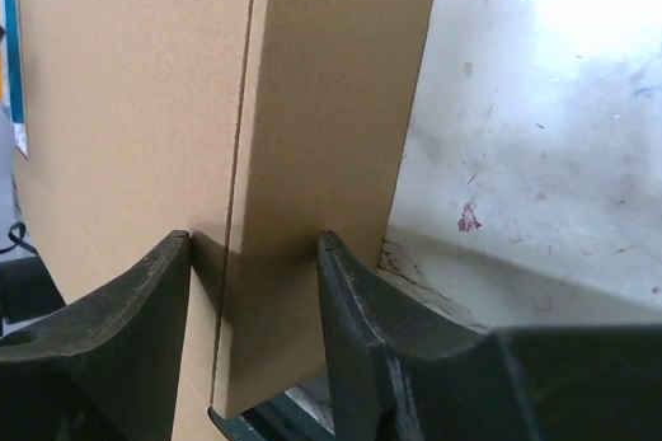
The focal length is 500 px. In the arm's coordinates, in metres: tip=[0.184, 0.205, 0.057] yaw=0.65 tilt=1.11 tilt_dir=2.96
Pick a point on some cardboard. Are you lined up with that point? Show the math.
Cardboard: pixel (225, 22)
Where the gripper would land if it went straight down: (367, 219)
Gap right in the picture ~ 0.010 m, after correcting for the viewing angle (in raw pixels, the point is left of the landing spot)
Gap up in the picture ~ 0.061 m
Picture right, in the arm's axes = (cos(yaw), sin(yaw)) = (cos(0.65), sin(0.65)) = (0.796, 0.605)
Picture up, in the arm's axes = (-sin(yaw), cos(yaw)) = (-0.605, 0.796)
Move = gap right * picture right + gap up * picture up = 0.010 * (0.796, 0.605) + 0.061 * (-0.605, 0.796) = (-0.029, 0.055) m
Target = tip + move = (0.184, 0.205) + (-0.029, 0.055) = (0.155, 0.260) m
Distance to move = sqrt((-0.029)**2 + 0.055**2) = 0.062 m
Lined up (within 0.02 m)? 0.062 >= 0.02, so no
